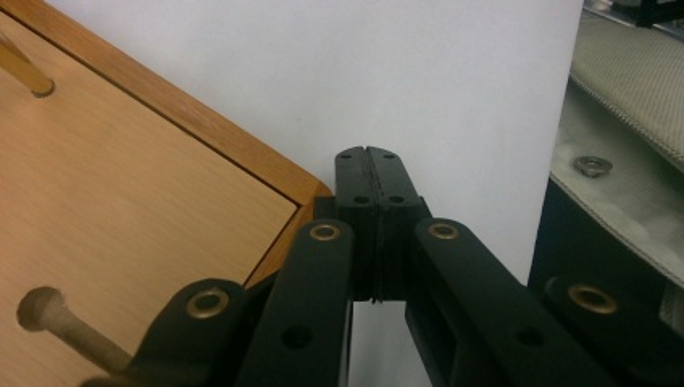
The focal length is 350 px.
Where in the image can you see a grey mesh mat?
[629, 89]

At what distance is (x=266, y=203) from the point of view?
0.103 metres

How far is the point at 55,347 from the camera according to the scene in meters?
0.082

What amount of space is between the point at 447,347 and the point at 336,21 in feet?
0.408

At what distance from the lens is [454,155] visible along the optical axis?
12.6 centimetres

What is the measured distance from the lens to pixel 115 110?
104 mm

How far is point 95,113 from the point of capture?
104mm

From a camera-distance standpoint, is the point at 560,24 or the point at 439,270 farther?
the point at 560,24

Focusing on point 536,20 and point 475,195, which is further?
point 536,20

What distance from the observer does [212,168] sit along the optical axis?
0.104 metres

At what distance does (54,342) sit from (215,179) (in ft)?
0.178

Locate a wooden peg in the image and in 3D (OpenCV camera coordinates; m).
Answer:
[50, 316], at (-0.071, 0.030, 0.085)

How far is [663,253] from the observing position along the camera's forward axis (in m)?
0.157

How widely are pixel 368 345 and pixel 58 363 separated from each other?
3.05 inches

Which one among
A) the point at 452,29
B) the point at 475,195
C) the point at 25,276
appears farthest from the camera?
the point at 452,29

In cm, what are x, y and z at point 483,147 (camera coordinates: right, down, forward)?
(5.2, -1.7, 12.8)

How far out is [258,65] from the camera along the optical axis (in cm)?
13.0

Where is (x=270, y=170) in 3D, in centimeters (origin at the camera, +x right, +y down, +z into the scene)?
(-2.1, -0.7, 10.4)

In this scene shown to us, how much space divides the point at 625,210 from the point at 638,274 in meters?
0.031
